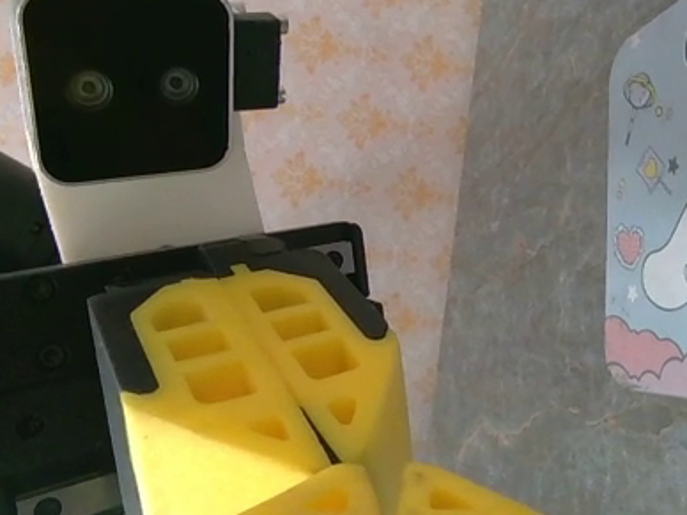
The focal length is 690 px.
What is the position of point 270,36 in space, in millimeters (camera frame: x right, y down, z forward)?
(-18, -53, 167)

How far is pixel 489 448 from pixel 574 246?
197 mm

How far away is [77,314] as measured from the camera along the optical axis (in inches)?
6.17

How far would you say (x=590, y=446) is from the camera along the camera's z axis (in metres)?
0.393

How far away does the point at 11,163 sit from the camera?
9.18 inches

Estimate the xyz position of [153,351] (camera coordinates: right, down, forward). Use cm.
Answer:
(-3.3, 1.6, 12.4)

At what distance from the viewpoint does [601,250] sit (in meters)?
0.401

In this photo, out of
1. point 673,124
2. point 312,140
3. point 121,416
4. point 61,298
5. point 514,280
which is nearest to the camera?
point 121,416

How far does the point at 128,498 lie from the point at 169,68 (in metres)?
0.087

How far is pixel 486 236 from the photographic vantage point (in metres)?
0.600

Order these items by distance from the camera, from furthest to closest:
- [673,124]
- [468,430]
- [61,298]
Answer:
[468,430] > [673,124] > [61,298]

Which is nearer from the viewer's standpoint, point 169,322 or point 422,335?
point 169,322

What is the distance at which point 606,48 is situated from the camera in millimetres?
414

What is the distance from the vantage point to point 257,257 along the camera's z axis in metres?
0.159

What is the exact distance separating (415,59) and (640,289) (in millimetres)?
562

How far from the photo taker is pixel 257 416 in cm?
10.9

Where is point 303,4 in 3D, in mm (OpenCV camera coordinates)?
(-41, -265, 721)

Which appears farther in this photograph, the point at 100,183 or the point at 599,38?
the point at 599,38

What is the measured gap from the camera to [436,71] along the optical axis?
2.450ft

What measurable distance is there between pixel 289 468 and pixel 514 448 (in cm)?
43.5

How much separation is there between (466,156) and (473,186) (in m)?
0.042

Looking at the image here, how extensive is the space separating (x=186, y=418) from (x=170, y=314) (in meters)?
0.033
